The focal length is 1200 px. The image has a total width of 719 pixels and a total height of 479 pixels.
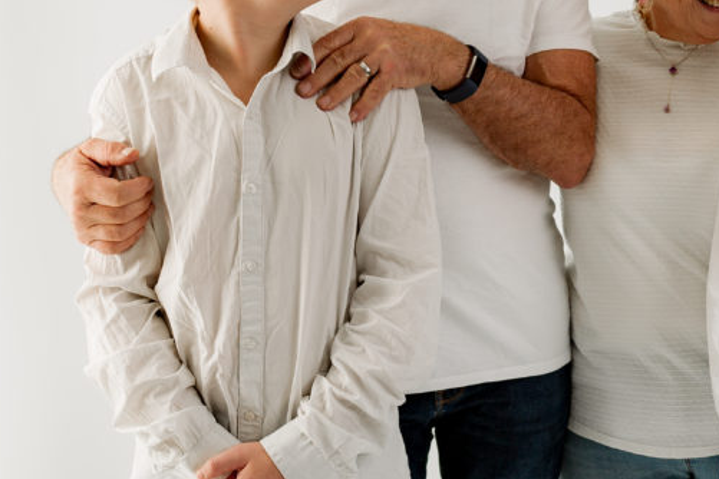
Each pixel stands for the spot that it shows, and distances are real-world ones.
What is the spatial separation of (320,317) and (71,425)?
173 centimetres

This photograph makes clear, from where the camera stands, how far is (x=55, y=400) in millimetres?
3147

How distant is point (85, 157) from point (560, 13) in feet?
2.47

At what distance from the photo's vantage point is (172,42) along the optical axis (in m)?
1.60

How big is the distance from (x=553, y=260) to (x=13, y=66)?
165 cm

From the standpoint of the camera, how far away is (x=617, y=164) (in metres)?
1.84

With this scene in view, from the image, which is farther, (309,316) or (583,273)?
(583,273)

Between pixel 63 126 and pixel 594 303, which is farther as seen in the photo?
pixel 63 126

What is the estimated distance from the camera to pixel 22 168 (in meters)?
3.06

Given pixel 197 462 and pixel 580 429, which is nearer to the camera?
pixel 197 462

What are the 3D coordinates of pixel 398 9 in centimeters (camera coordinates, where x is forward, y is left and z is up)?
(185, -6, 36)

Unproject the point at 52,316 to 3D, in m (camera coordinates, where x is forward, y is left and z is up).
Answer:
(3.11, 0.75, -0.19)

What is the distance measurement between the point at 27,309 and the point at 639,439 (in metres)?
1.78

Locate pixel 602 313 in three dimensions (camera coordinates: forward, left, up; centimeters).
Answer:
(186, -38, -12)

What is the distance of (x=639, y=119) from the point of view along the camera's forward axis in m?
1.85

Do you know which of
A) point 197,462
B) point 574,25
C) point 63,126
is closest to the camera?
point 197,462

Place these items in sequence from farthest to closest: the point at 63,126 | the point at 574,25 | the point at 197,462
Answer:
the point at 63,126 > the point at 574,25 > the point at 197,462

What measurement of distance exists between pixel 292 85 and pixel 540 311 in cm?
54

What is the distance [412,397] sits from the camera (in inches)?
72.1

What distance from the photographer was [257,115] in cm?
159

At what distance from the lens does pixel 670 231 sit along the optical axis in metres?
1.81

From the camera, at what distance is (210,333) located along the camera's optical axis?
1.61m

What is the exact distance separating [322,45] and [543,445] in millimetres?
723
